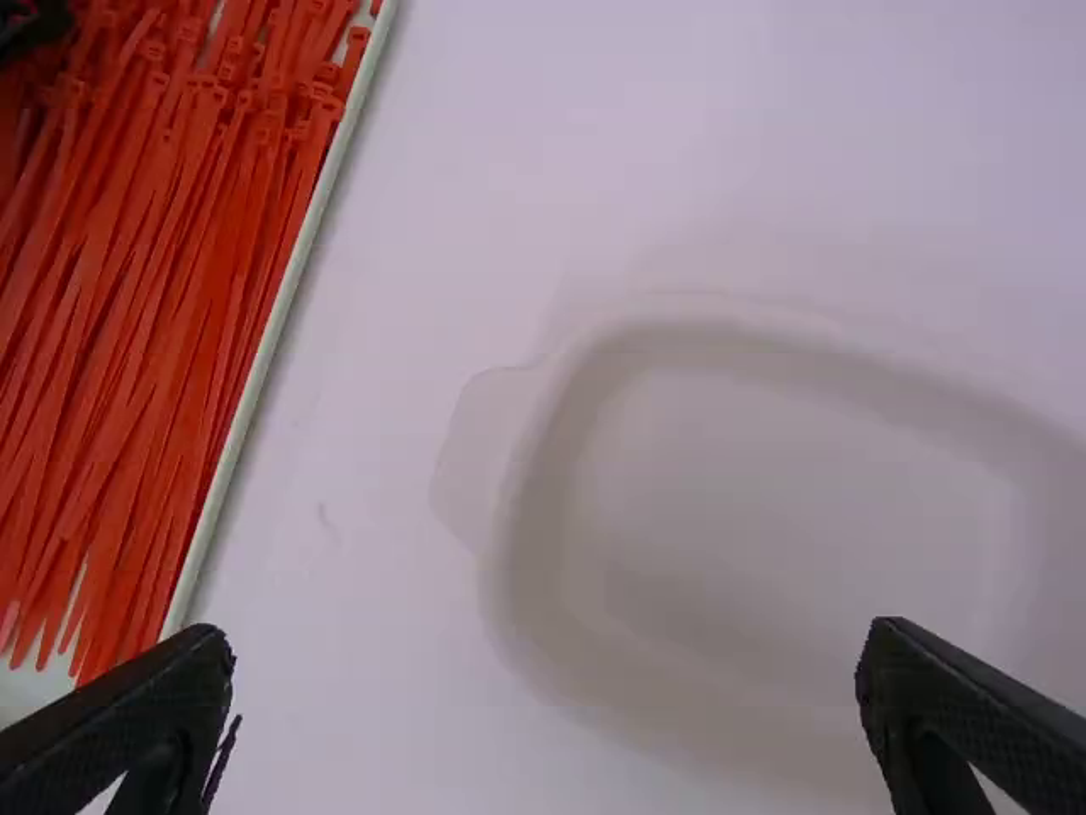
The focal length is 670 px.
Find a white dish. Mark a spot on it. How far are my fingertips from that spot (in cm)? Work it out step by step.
Where the fingertips would meet: pixel (549, 659), depth ~ 9.5 cm
White dish: pixel (722, 483), depth ~ 24.3 cm
Forward = object depth - fingertip depth = 24.3 - 9.5 = 14.8 cm
Right of the fingertips ~ 6.4 cm
Down from the fingertips ~ -1.0 cm
Straight-line distance = sqrt(forward**2 + right**2 + down**2) = sqrt(14.8**2 + 6.4**2 + (-1.0)**2) = 16.2 cm
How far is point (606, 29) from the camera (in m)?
0.277
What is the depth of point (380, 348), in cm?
27.5
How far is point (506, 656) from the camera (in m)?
0.214
